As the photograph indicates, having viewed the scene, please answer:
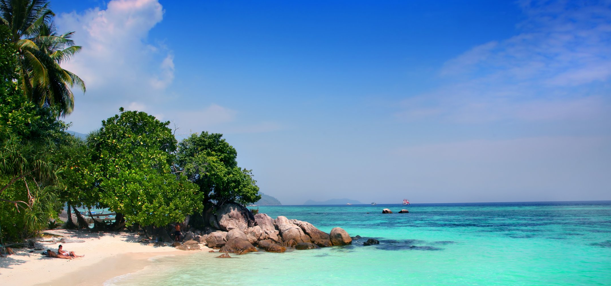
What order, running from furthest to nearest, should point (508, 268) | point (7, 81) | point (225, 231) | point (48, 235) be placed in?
1. point (225, 231)
2. point (48, 235)
3. point (508, 268)
4. point (7, 81)

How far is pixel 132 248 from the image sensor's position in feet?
75.7

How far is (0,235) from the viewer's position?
49.5 ft

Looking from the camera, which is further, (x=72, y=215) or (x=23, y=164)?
(x=72, y=215)

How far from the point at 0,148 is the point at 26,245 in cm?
661

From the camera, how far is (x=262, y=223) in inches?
1130

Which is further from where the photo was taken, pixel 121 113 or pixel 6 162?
pixel 121 113

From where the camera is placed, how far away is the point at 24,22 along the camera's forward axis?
24872 mm

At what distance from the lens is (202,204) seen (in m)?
28.5

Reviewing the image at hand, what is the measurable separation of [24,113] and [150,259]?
9.68 m

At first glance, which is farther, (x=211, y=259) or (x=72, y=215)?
(x=72, y=215)

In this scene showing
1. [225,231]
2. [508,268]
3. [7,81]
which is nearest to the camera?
[7,81]

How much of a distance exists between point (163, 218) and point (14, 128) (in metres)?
10.1

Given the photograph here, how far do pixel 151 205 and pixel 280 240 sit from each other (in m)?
9.30

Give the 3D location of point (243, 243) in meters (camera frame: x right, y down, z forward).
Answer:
(-4.16, 6.71, 24.48)

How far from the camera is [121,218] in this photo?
27.8 metres

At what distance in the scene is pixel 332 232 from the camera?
28.3m

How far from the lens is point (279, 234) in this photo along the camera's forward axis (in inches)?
1093

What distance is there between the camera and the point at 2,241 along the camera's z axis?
1713cm

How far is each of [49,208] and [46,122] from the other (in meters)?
10.5

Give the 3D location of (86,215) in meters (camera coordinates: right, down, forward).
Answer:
(-18.37, 6.07, 31.00)

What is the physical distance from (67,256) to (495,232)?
1457 inches

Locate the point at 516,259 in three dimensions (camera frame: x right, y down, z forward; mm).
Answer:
(12481, 6911, 21370)
